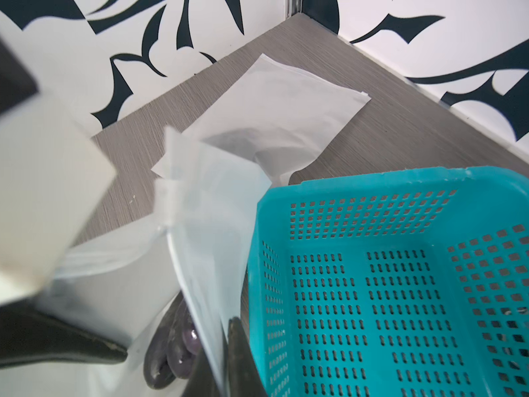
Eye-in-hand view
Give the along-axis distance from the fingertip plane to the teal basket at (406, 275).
The teal basket at (406, 275) is 14.7 cm ahead.
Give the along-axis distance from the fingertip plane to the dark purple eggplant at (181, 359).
The dark purple eggplant at (181, 359) is 7.2 cm ahead.
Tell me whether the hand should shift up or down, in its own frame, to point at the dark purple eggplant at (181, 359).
In the end effector's frame, the vertical direction toward the dark purple eggplant at (181, 359) is down.
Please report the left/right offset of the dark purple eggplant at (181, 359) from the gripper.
5.3 cm to the left, more or less.
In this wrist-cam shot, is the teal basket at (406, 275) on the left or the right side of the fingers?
Easy: right.
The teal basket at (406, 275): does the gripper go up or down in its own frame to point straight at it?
In gripper coordinates, the vertical direction toward the teal basket at (406, 275) is down.
